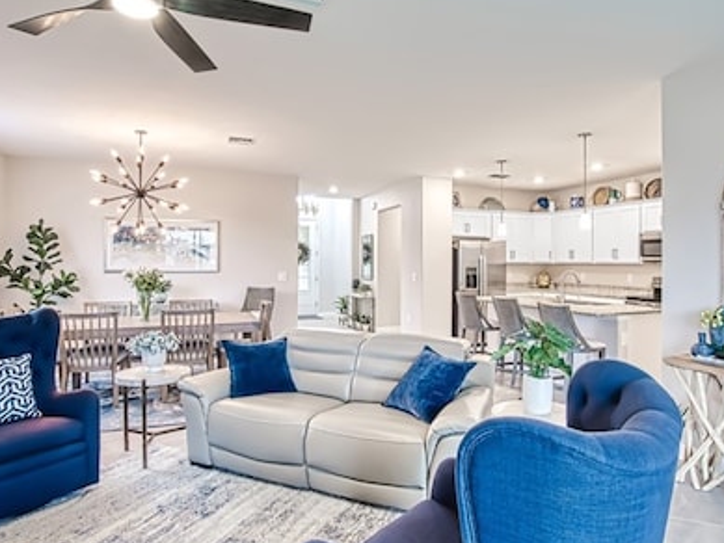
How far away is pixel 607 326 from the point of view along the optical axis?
5.40 metres

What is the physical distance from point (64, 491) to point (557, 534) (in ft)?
9.75

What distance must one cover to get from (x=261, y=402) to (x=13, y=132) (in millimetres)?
3967

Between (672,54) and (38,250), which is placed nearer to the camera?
(672,54)

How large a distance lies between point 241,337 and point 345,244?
6941 mm

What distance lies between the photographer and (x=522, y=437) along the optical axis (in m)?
0.95

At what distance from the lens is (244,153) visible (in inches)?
242

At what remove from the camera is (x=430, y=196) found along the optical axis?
760 cm

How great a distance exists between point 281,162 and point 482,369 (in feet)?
14.2

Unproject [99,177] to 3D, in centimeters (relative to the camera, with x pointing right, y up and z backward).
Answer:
(-244, 88, -510)

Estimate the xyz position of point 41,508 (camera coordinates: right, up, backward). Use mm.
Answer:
(-1688, -1253, -2952)

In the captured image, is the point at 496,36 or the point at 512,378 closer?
the point at 496,36

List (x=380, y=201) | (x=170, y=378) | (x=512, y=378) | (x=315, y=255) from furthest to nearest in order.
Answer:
1. (x=315, y=255)
2. (x=380, y=201)
3. (x=512, y=378)
4. (x=170, y=378)

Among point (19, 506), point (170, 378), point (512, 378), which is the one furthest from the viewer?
point (512, 378)

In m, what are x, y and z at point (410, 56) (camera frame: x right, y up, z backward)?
(0.29, 1.29, -3.17)

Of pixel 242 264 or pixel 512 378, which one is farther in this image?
pixel 242 264

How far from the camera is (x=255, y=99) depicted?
13.4 feet

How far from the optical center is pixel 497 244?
783 centimetres

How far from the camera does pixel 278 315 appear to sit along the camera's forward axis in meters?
7.81

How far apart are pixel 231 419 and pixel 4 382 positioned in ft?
4.09

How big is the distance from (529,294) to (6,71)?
6382 mm

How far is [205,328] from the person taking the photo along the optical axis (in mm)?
4696

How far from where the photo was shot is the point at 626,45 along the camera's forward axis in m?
2.95
